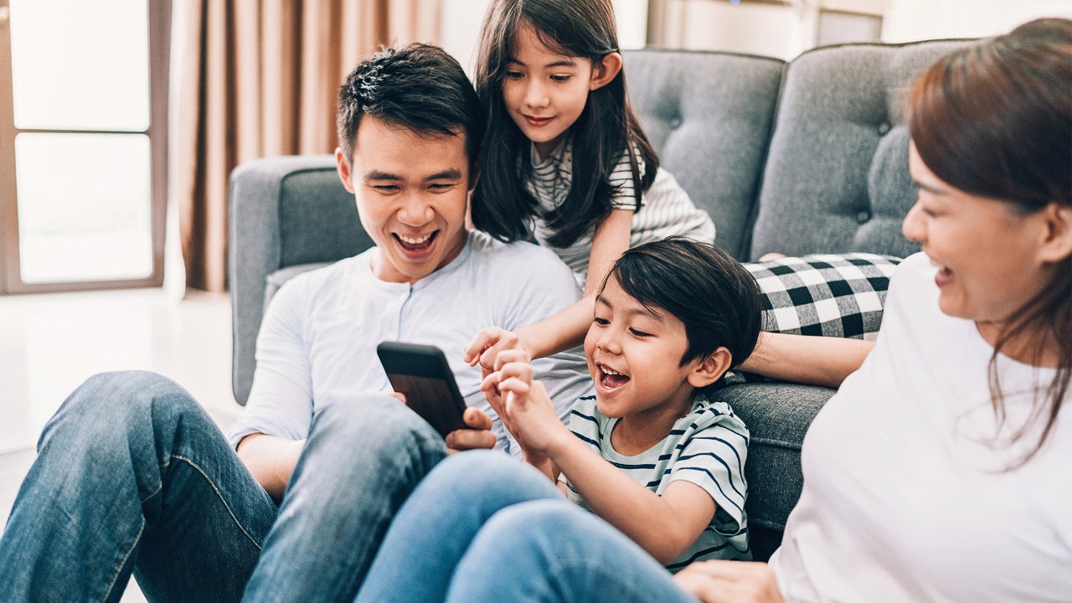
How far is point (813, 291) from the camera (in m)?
1.359
